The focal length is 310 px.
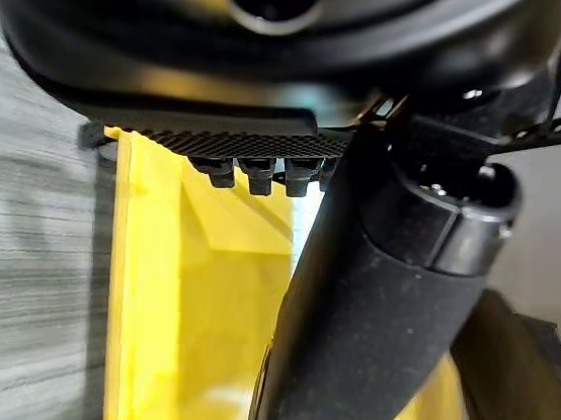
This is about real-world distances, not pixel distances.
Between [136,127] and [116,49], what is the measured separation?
0.063 feet

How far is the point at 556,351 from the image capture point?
59 millimetres

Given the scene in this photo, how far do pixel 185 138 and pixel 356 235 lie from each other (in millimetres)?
47

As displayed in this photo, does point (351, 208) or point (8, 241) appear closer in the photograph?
point (351, 208)

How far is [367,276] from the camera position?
2.43 inches

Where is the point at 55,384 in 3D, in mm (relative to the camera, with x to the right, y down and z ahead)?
(-416, 322, 571)

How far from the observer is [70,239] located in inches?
23.64

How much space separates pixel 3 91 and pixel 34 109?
49mm

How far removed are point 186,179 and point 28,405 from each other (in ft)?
1.586

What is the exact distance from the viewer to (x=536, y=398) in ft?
0.229

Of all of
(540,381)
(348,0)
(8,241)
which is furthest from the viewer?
(8,241)

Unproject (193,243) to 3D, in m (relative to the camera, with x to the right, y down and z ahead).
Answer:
(-0.156, 0.061, 0.556)

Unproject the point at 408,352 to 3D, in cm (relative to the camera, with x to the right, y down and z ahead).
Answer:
(2.8, 3.1, 6.6)

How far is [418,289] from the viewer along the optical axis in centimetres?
6.0

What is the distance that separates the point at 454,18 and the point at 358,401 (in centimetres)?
8.2

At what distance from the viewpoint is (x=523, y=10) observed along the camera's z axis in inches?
1.56

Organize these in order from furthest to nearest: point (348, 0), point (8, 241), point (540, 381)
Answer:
1. point (8, 241)
2. point (540, 381)
3. point (348, 0)

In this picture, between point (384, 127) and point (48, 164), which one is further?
point (48, 164)

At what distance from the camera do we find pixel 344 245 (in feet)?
0.206

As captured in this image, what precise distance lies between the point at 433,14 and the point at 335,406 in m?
0.087

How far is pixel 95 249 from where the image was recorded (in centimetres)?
63.4

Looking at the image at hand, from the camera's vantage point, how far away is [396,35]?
43 millimetres

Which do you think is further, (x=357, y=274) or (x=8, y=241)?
(x=8, y=241)
